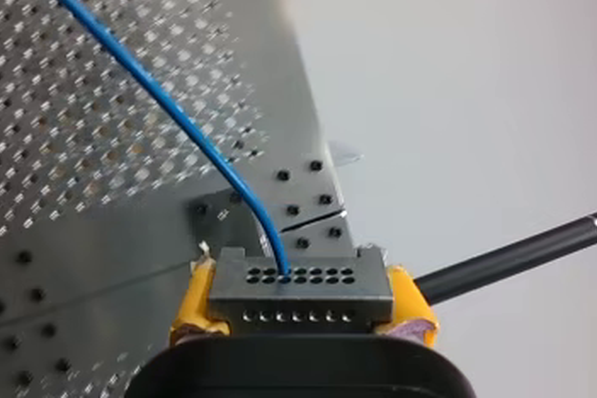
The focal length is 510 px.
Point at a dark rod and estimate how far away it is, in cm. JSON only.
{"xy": [543, 245], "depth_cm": 51.1}
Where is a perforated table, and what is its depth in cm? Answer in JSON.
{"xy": [33, 160], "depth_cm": 39.5}
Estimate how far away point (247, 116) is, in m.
0.421
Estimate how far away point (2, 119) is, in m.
0.388
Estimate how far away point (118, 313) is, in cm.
41.5
